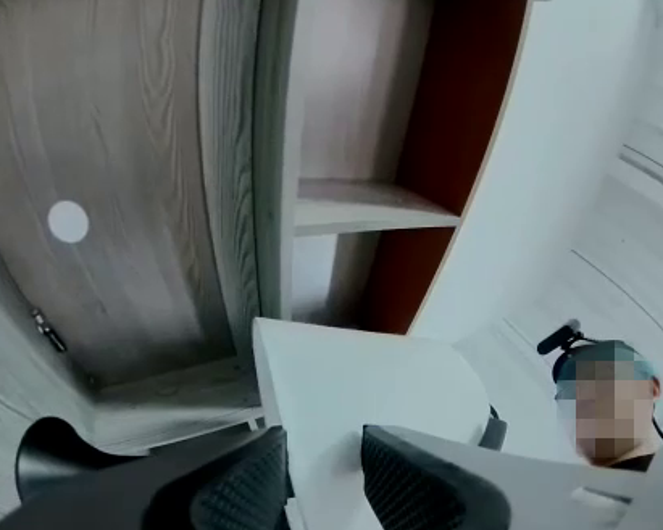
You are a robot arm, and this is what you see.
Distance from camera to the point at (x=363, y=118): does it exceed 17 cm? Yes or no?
Yes
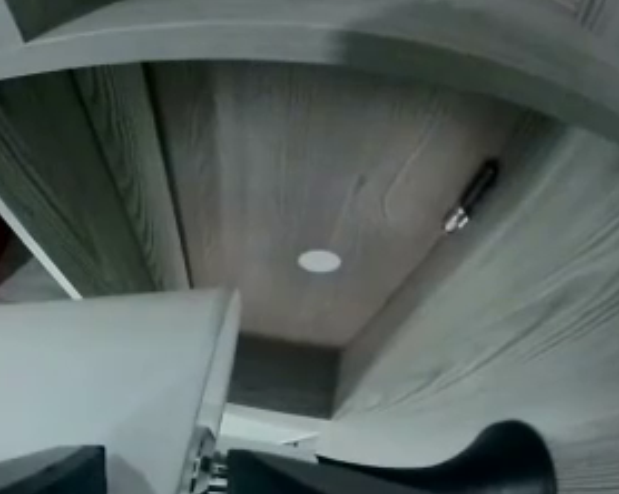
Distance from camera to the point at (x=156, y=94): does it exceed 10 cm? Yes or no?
Yes
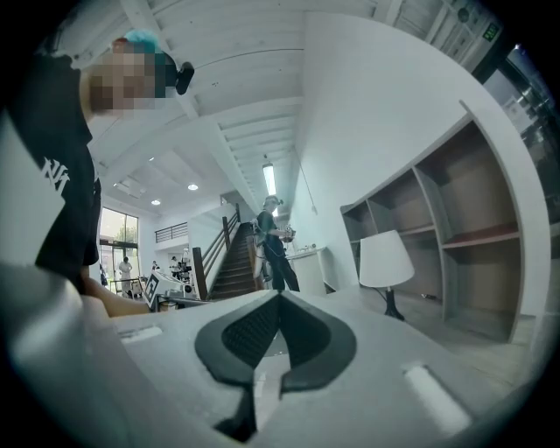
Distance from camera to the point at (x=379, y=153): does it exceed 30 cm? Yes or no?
Yes
